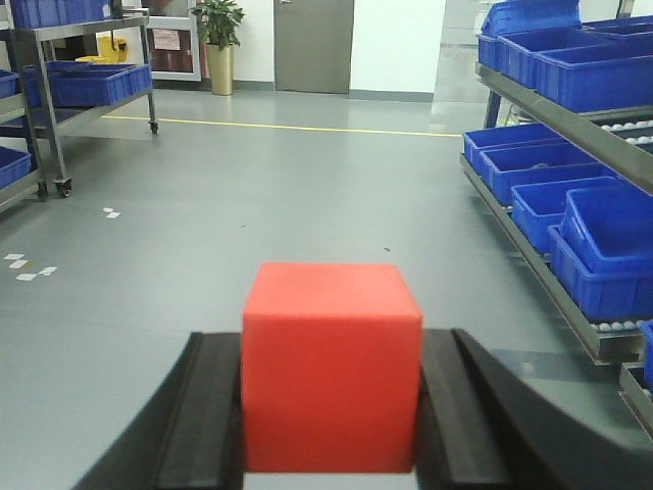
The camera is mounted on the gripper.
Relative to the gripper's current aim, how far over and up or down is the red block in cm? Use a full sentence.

Getting the TCP in line with the red block takes 0.1 centimeters right and 2.0 centimeters up.

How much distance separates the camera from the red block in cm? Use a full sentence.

The red block lies at roughly 9.3 centimeters from the camera.

